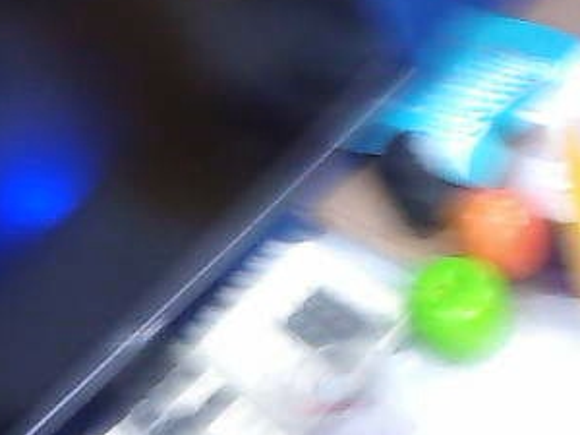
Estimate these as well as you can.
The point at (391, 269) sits 800 millimeters from the camera.
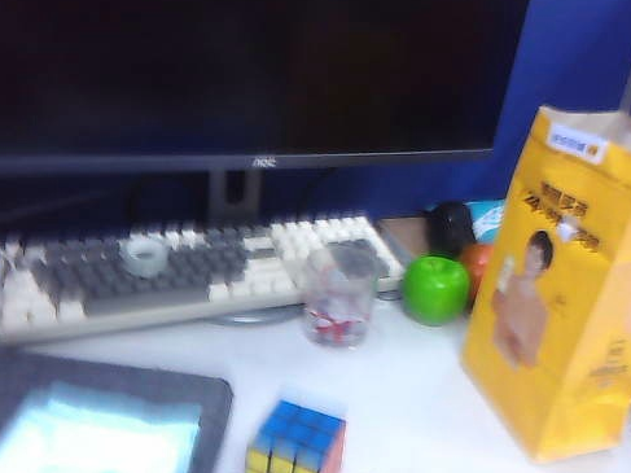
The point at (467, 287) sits 680 millimeters from the camera.
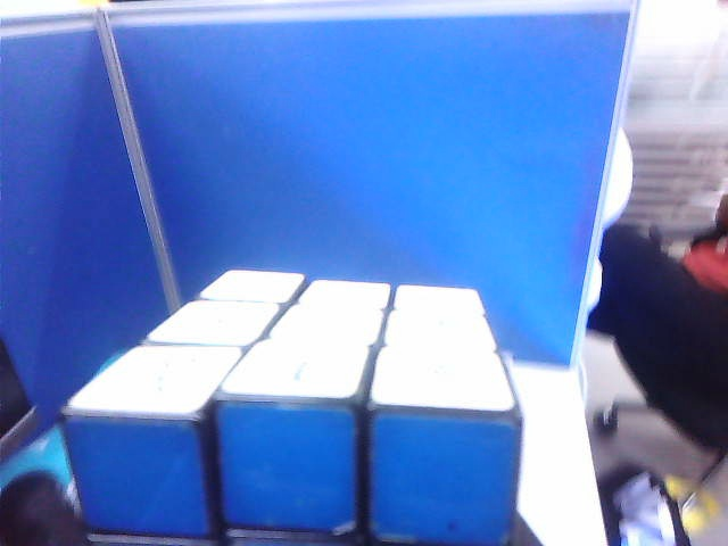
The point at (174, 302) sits 806 millimeters from the camera.
